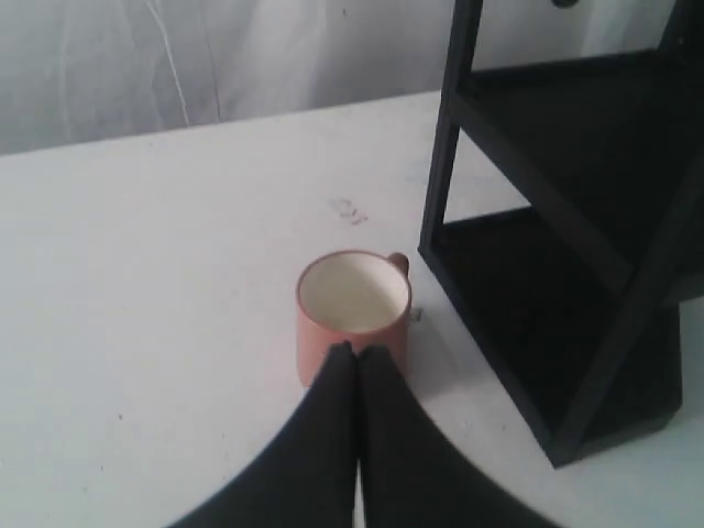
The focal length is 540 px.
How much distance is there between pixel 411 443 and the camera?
75mm

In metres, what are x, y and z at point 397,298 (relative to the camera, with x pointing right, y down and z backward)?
(0.034, 0.043, -0.390)

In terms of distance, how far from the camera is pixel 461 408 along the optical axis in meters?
0.406

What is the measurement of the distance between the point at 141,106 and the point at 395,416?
0.751 m

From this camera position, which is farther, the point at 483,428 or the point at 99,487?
the point at 483,428

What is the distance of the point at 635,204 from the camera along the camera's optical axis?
31.5cm

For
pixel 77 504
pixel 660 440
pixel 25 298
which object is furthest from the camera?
pixel 25 298

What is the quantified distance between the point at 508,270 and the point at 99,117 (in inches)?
22.12

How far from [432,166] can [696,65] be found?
0.251 m

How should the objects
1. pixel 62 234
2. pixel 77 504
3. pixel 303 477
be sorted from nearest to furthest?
1. pixel 303 477
2. pixel 77 504
3. pixel 62 234

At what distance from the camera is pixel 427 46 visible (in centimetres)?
88.8

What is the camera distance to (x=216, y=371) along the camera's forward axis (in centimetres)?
42.2

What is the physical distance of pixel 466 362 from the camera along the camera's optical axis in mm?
439

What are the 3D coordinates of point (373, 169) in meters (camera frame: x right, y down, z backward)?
(0.029, -0.086, -0.663)

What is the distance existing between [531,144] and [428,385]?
19.5cm

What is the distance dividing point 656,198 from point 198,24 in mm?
610

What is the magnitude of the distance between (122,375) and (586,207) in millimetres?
347

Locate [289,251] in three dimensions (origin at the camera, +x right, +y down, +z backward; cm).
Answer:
(-6.0, 1.2, -53.7)

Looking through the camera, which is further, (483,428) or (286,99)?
(286,99)

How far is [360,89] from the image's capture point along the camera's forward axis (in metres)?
0.882

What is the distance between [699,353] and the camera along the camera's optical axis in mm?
459

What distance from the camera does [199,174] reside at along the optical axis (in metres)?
0.645

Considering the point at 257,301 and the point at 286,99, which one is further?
the point at 286,99
